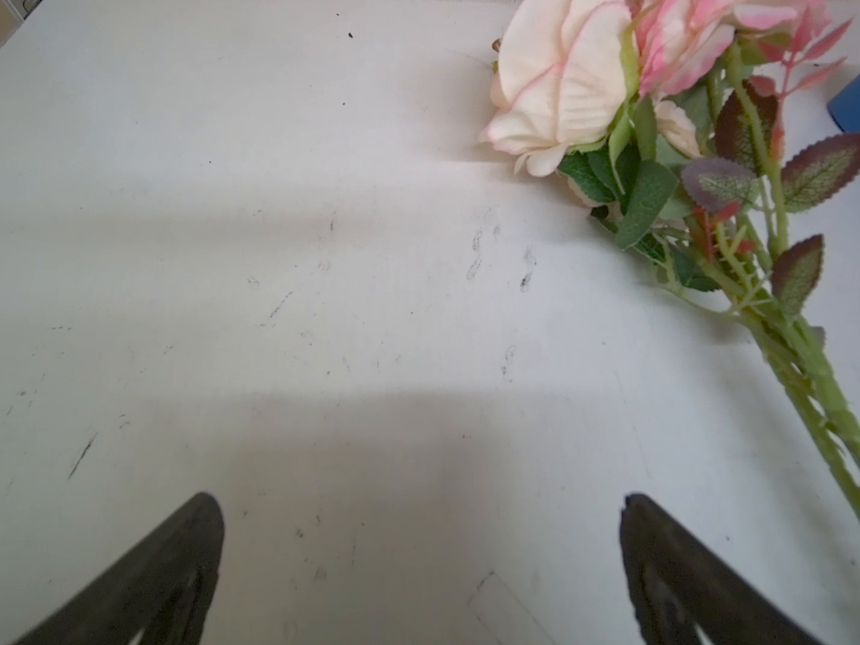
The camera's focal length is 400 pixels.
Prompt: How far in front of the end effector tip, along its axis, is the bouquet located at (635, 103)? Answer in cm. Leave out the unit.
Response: 11.9

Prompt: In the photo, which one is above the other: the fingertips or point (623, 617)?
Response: the fingertips

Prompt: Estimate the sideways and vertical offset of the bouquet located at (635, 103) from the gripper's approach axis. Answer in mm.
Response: right by 88; up by 76

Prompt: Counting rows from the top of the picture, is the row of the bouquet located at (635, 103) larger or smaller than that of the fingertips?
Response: smaller

